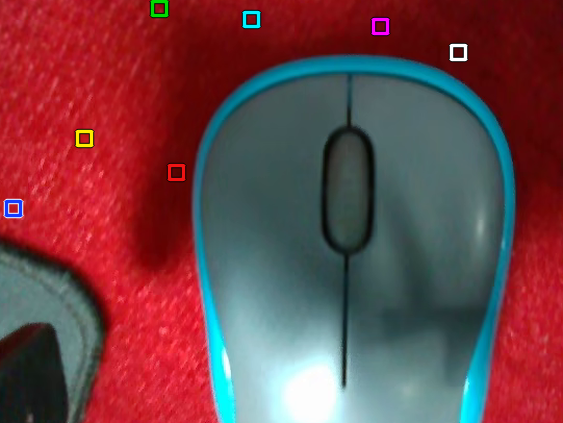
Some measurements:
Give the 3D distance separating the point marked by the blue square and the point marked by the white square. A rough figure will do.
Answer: 10 centimetres.
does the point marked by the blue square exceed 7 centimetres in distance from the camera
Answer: Yes.
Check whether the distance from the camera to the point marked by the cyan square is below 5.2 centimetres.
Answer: No.
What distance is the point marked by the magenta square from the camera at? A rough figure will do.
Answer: 11 centimetres.
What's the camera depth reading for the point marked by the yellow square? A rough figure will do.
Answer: 13 centimetres.
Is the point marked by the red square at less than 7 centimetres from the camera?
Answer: No.
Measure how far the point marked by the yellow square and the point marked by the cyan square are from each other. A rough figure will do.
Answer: 4 centimetres.
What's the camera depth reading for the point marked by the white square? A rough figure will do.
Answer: 11 centimetres.
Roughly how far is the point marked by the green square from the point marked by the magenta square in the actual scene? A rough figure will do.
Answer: 4 centimetres.
